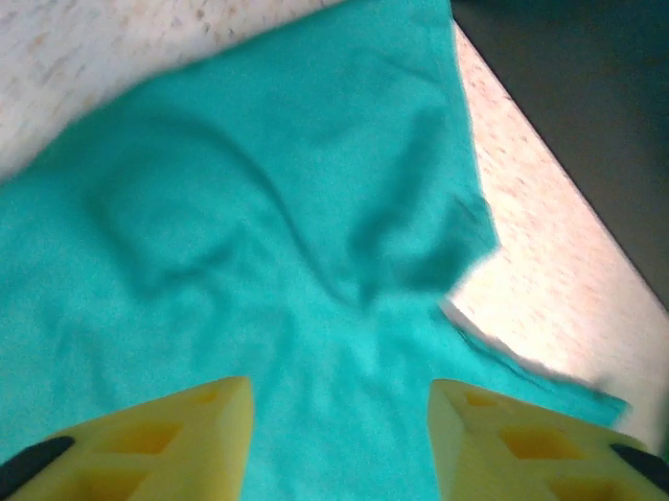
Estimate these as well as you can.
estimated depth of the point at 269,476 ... 17.4 cm
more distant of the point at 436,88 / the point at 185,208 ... the point at 436,88
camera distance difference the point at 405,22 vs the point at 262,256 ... 2.6 cm
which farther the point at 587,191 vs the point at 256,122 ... the point at 587,191
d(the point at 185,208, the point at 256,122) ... 4.2 cm
